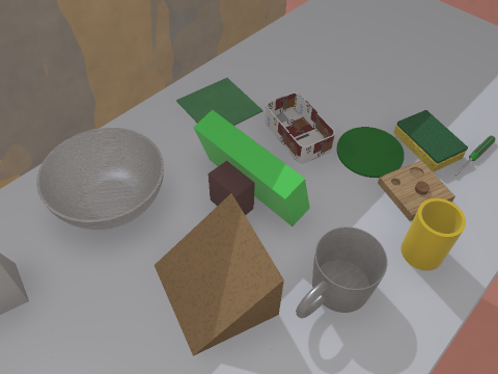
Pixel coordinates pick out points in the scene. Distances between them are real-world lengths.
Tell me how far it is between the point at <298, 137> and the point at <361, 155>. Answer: 9 cm
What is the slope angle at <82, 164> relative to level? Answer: 51 deg
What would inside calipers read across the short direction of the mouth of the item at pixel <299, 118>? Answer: 5 cm
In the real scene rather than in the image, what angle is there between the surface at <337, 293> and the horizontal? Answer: 87 deg
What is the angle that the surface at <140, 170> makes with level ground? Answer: 44 deg
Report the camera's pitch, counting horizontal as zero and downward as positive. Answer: 51 deg
